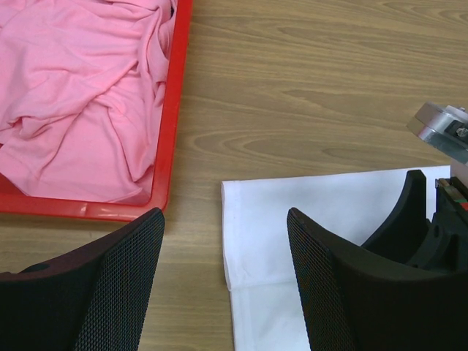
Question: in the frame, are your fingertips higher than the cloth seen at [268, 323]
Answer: Yes.

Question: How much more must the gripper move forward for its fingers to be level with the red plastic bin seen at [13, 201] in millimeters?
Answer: Approximately 41mm.

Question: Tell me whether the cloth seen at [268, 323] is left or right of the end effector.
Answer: Right.

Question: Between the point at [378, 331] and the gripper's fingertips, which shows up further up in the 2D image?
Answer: The gripper's fingertips.

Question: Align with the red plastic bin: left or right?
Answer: Left.

